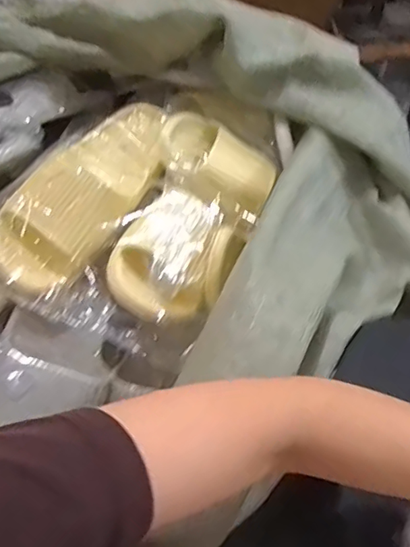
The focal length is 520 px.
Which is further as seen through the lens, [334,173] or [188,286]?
[334,173]

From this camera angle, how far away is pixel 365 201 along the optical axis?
22.07 inches

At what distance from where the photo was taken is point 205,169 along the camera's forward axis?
0.539 m

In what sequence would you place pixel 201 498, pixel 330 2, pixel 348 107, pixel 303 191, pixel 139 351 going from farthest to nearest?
pixel 330 2 > pixel 348 107 > pixel 303 191 > pixel 139 351 > pixel 201 498

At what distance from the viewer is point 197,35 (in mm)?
563

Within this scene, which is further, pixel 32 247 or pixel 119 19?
pixel 119 19

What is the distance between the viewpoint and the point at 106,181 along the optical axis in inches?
19.30

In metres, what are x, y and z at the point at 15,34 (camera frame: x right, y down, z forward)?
(-0.213, -0.269, 0.590)

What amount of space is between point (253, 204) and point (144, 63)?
0.215 metres

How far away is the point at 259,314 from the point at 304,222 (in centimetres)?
14.2

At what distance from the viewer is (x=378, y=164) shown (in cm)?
54.1

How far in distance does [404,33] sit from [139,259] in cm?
109.0

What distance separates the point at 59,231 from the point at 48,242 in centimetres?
1.5

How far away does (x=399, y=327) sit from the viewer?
625 millimetres

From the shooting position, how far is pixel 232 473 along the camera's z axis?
0.281 m

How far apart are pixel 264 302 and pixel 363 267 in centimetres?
17.1

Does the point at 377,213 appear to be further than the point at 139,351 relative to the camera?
Yes

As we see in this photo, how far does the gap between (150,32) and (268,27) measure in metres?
0.233

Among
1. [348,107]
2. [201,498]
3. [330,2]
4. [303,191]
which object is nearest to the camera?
[201,498]

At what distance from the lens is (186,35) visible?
56.7cm

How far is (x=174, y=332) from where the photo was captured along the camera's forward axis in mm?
470

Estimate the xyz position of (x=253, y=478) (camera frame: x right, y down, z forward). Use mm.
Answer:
(27, 116, 296)

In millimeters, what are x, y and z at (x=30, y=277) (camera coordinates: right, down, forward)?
(-157, 3, 476)
